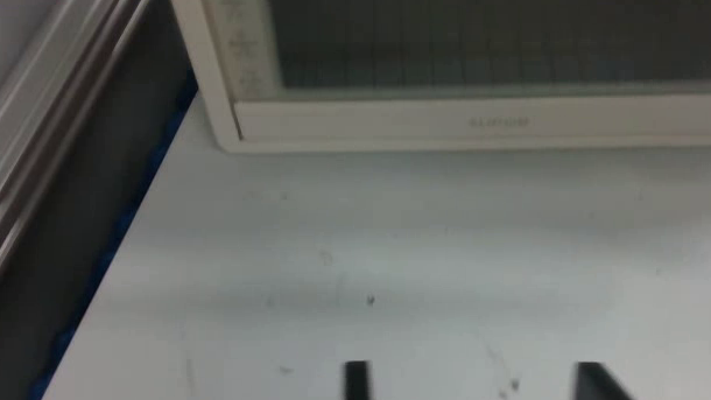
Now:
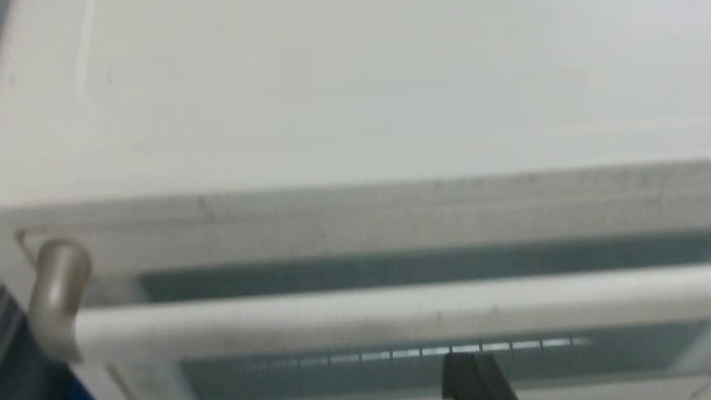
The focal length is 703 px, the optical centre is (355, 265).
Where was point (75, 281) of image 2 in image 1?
out of view
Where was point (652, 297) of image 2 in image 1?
out of view
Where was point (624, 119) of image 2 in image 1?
out of view
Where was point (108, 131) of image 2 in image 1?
out of view
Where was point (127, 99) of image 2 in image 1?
out of view
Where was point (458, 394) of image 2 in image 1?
on the gripper
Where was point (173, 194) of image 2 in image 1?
out of view
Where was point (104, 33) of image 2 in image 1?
out of view
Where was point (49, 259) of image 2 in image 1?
out of view
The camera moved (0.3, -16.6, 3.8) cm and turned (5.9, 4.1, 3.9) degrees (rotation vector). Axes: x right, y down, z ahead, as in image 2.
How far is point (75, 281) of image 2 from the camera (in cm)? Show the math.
In image 1: out of view, so can't triangulate
Depth ≈ 28.6 cm
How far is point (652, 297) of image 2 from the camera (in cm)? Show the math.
In image 1: out of view, so can't triangulate
Depth ≈ 28.5 cm
